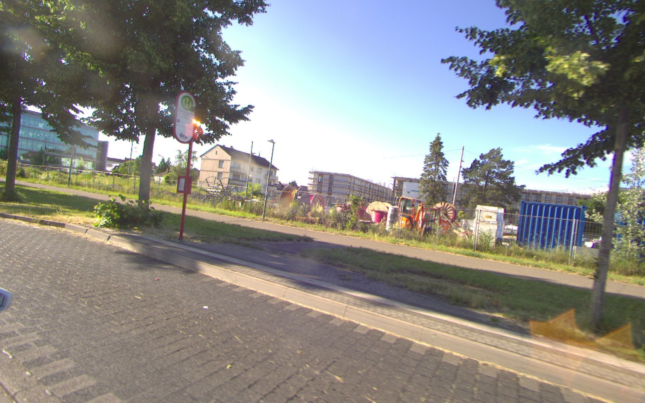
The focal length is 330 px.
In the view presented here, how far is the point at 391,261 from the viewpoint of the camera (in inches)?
377

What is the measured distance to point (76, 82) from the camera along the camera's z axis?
906cm

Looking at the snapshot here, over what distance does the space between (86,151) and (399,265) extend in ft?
54.4

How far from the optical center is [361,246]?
13.5 m

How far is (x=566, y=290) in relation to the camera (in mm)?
8045

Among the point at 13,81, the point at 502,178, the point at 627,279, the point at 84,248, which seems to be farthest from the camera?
the point at 502,178

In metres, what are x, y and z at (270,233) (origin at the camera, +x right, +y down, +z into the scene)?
(-2.20, 0.90, 13.52)

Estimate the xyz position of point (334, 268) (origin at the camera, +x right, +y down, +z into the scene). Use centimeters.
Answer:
(22, 122, 719)

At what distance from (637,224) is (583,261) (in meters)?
2.26

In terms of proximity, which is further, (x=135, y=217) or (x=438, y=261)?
(x=438, y=261)

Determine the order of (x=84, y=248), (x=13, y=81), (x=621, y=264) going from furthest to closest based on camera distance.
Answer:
(x=13, y=81) > (x=621, y=264) > (x=84, y=248)

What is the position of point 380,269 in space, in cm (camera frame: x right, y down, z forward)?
(130, 131, 769)

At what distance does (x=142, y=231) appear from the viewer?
872 centimetres

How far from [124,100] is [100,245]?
520 centimetres

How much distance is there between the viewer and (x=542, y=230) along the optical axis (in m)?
15.0

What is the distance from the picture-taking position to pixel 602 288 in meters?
4.36

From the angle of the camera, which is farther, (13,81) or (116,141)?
(13,81)

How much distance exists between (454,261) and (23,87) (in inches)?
695

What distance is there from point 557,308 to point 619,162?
300 cm

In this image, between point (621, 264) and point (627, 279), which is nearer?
point (627, 279)

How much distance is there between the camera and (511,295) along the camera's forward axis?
680cm

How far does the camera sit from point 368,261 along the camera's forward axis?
874 centimetres

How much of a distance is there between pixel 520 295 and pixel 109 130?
11987 millimetres
